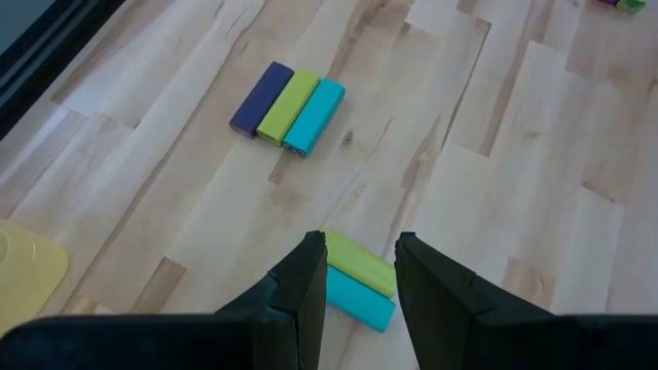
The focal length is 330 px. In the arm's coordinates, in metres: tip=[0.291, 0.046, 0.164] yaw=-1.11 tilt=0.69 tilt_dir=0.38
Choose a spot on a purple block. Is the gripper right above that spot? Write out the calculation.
Purple block: at (252, 111)
Spot straight below the gripper: (332, 282)
Gap right in the image ≈ -0.073 m
Gap up in the image ≈ 0.148 m
Image right, in the arm's axes = (cos(yaw), sin(yaw)) = (cos(-1.11), sin(-1.11)) = (0.445, -0.896)
Image up, in the arm's axes = (-sin(yaw), cos(yaw)) = (0.896, 0.445)
Move = gap right × image right + gap up × image up = -0.073 × (0.445, -0.896) + 0.148 × (0.896, 0.445) = (0.100, 0.131) m
New position = tip + move = (0.291, 0.046) + (0.100, 0.131) = (0.391, 0.177) m
Distance to move = √(0.100² + 0.131²) = 0.165 m
Lined up (within 0.02 m)? 0.165 ≥ 0.02, so no
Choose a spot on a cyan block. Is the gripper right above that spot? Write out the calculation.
Cyan block: at (323, 103)
Spot straight below the gripper: (332, 282)
Gap right in the image ≈ -0.009 m
Gap up in the image ≈ 0.157 m
Image right, in the arm's axes = (cos(yaw), sin(yaw)) = (cos(-1.11), sin(-1.11)) = (0.445, -0.896)
Image up, in the arm's axes = (-sin(yaw), cos(yaw)) = (0.896, 0.445)
Move = gap right × image right + gap up × image up = -0.009 × (0.445, -0.896) + 0.157 × (0.896, 0.445) = (0.137, 0.078) m
New position = tip + move = (0.291, 0.046) + (0.137, 0.078) = (0.428, 0.124) m
Distance to move = √(0.137² + 0.078²) = 0.158 m
Lined up (within 0.02 m)? 0.158 ≥ 0.02, so no
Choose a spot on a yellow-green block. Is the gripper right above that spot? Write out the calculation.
Yellow-green block: at (275, 124)
Spot straight below the gripper: (332, 282)
Gap right in the image ≈ -0.052 m
Gap up in the image ≈ 0.134 m
Image right, in the arm's axes = (cos(yaw), sin(yaw)) = (cos(-1.11), sin(-1.11)) = (0.445, -0.896)
Image up, in the arm's axes = (-sin(yaw), cos(yaw)) = (0.896, 0.445)
Move = gap right × image right + gap up × image up = -0.052 × (0.445, -0.896) + 0.134 × (0.896, 0.445) = (0.097, 0.106) m
New position = tip + move = (0.291, 0.046) + (0.097, 0.106) = (0.388, 0.152) m
Distance to move = √(0.097² + 0.106²) = 0.144 m
Lined up (within 0.02 m)? 0.144 ≥ 0.02, so no
